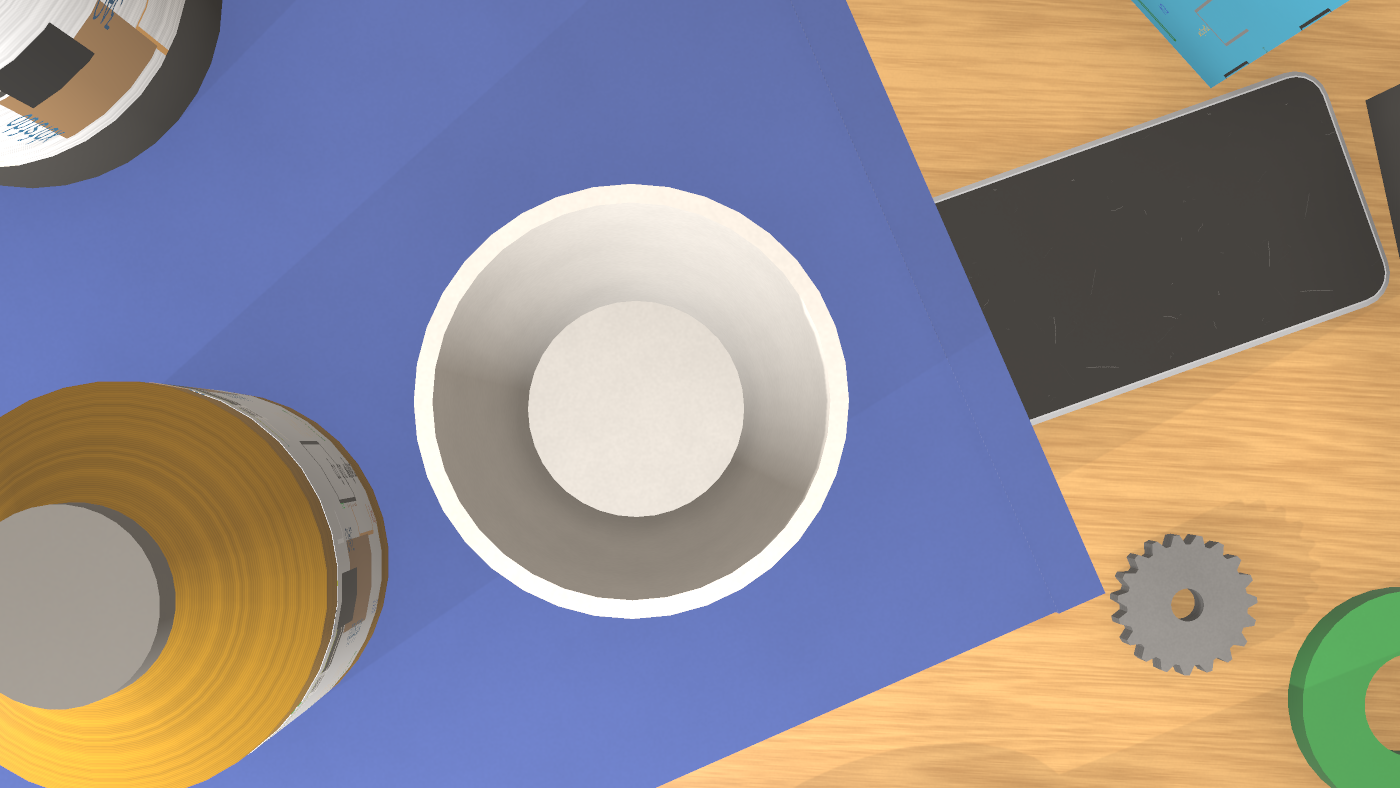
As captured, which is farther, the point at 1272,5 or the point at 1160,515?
the point at 1160,515

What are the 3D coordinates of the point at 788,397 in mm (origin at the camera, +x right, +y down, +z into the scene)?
(16, 1, 479)

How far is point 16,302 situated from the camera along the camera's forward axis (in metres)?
0.540

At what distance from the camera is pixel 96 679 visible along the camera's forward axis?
1.293 feet

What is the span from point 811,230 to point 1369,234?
34.3cm

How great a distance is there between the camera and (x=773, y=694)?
0.541 metres

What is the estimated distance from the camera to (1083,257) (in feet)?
2.722

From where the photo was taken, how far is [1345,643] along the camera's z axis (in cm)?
81.8

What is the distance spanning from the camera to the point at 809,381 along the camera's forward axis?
454 millimetres

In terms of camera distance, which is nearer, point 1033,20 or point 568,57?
point 568,57

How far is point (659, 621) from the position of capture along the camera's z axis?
541 mm

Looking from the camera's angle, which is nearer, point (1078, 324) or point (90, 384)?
point (90, 384)

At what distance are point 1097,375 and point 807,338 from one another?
0.397 metres

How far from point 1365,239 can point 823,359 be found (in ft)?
1.436

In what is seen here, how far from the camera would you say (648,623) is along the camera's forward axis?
0.541 m

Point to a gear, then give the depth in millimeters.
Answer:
(1209, 611), 823 millimeters

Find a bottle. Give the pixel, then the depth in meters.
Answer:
(173,580), 0.412 meters

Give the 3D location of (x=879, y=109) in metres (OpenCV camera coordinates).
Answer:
(0.036, -0.057, 0.543)

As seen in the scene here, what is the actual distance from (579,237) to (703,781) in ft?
1.322
